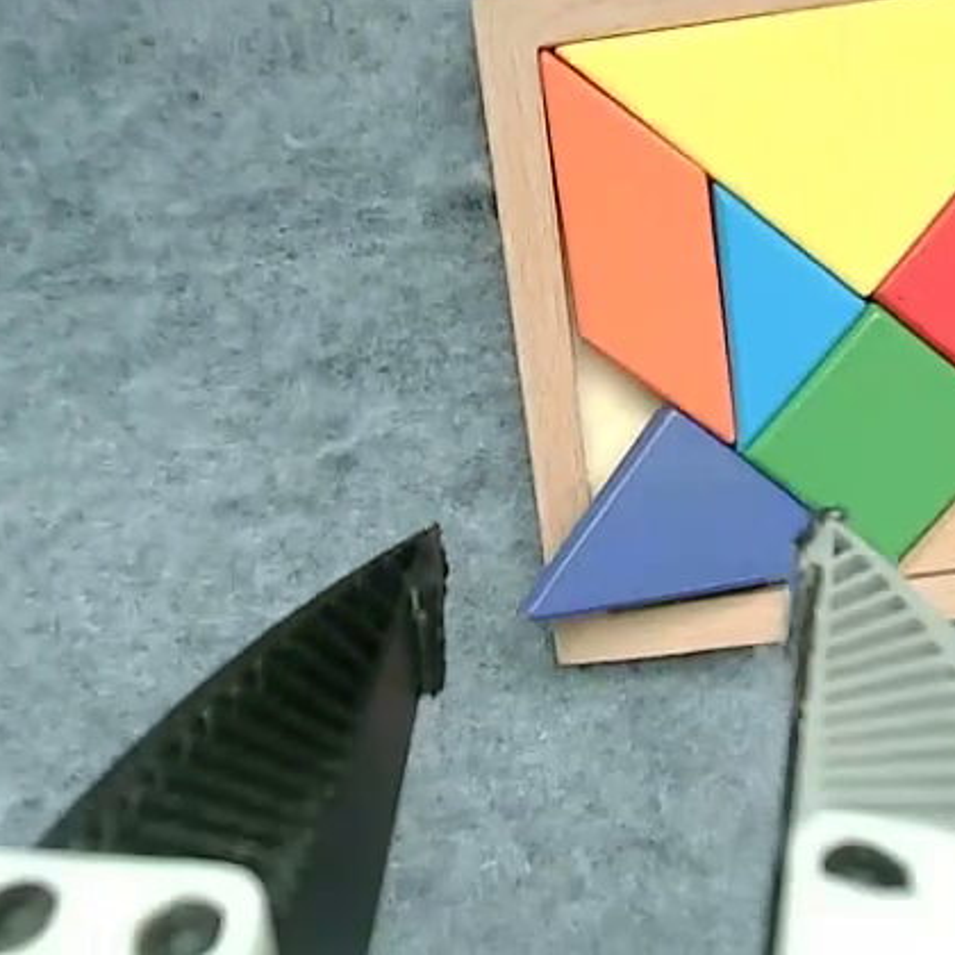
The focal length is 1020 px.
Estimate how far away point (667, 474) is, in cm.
18.3
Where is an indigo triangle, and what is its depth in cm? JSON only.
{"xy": [687, 521], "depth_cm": 18.4}
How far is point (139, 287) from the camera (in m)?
0.189
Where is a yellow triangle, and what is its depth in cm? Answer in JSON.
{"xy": [844, 114], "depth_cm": 17.2}
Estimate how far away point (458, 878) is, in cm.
20.8
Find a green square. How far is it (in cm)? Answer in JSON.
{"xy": [890, 430], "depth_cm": 18.1}
